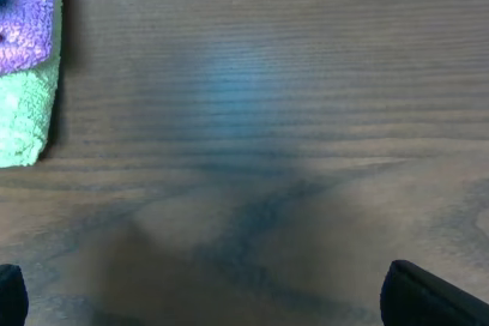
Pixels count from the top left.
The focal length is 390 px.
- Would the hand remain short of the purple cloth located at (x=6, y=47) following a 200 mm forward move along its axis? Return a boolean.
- false
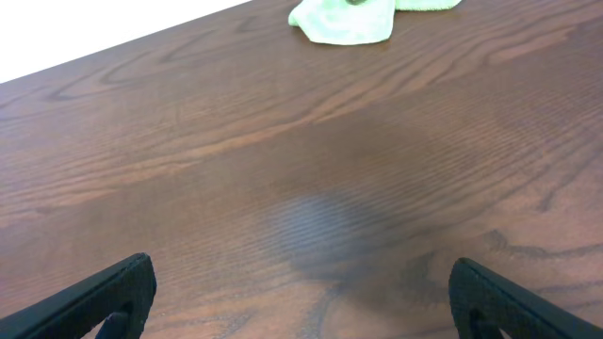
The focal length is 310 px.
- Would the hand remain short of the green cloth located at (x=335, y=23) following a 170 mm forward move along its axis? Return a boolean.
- true
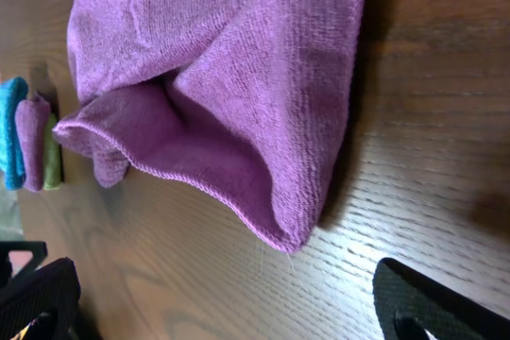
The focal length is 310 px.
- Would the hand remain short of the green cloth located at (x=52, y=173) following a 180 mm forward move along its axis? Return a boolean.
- true
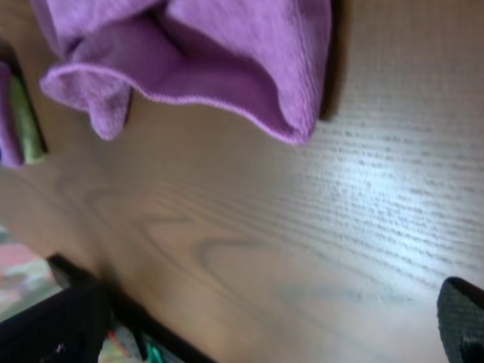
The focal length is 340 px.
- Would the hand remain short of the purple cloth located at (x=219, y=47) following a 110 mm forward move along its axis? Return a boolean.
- true
